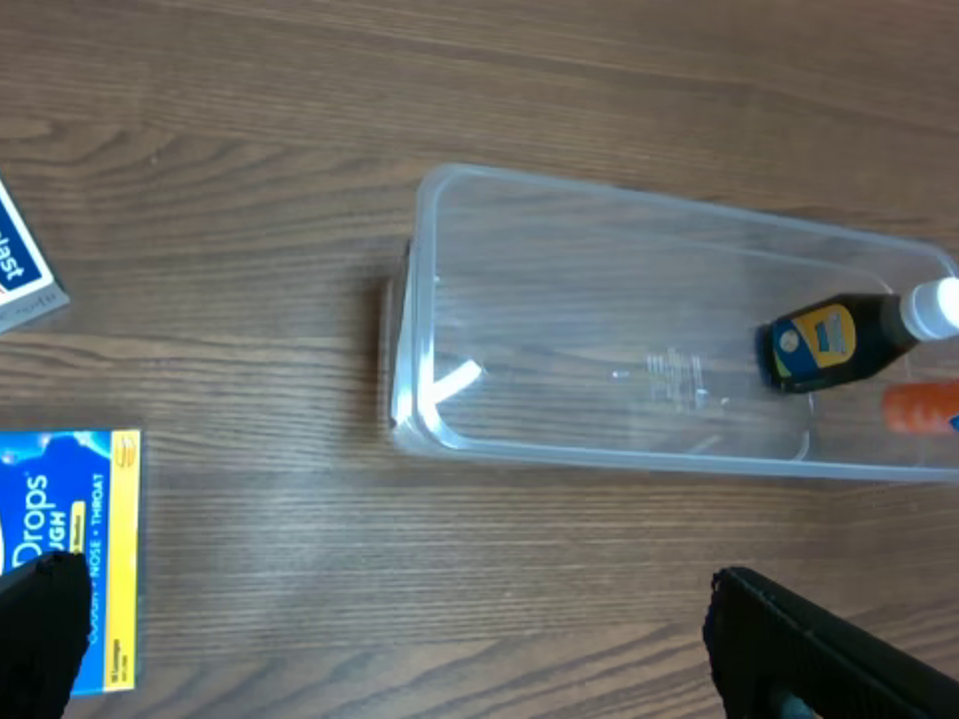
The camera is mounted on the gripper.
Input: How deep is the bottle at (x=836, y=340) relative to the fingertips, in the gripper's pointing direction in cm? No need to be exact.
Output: 27 centimeters.
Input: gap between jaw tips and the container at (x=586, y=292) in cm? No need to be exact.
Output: 35 centimeters.
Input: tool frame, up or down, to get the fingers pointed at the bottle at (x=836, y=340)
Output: Down.
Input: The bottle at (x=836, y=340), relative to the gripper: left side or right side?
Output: Right.
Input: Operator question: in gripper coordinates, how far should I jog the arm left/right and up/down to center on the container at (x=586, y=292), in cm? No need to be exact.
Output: Right: 12 centimeters, down: 7 centimeters.
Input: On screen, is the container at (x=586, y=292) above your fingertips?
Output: Yes.
